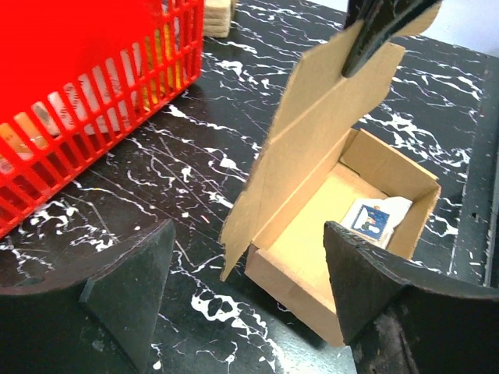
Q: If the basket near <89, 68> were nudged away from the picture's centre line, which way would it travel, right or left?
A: left
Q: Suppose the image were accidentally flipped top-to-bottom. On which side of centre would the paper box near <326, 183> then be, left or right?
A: right
